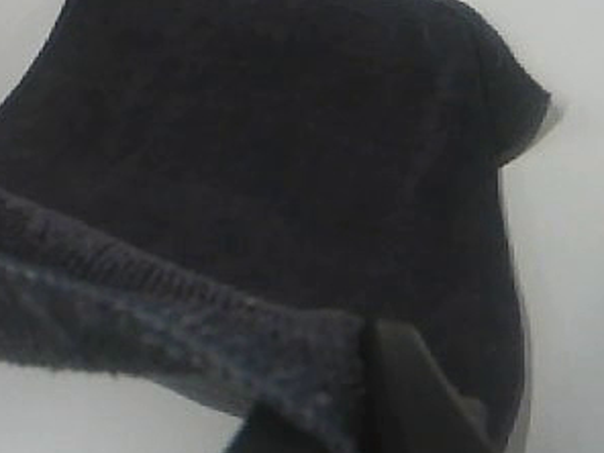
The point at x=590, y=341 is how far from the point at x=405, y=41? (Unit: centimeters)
17.8 cm

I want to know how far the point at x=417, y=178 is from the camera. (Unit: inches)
18.8 in

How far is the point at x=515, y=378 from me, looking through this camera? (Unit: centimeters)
43.3 cm

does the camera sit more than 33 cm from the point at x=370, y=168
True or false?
True

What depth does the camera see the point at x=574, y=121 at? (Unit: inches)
19.5 in

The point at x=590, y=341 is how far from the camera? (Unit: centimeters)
44.4 cm

